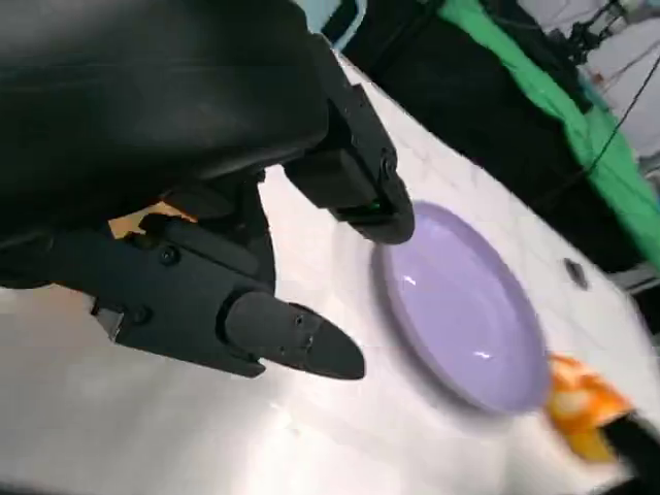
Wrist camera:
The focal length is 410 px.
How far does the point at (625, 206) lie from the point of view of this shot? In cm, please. 81.2 centimeters
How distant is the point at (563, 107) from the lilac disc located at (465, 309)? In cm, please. 62.4 centimeters
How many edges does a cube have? Twelve edges
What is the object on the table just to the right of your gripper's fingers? It is a light purple plate.
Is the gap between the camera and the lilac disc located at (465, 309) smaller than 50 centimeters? yes
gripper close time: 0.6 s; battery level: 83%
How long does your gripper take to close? Your gripper takes 0.6 s to close.
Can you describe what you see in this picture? Your black gripper is over a white table with a light purple plate and a blurry orange item on it, and there is black and green fabric in the background.
